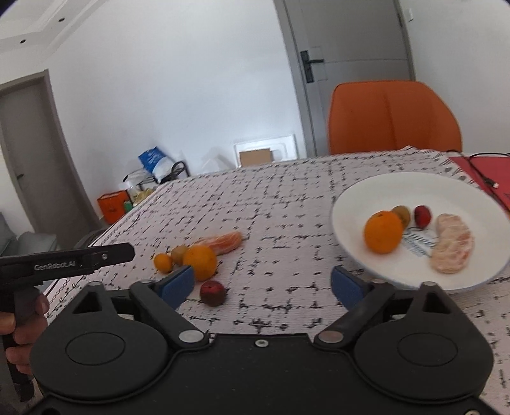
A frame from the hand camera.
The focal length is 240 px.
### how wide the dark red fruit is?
26 mm

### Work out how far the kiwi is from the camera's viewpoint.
222 mm

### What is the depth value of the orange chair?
649 mm

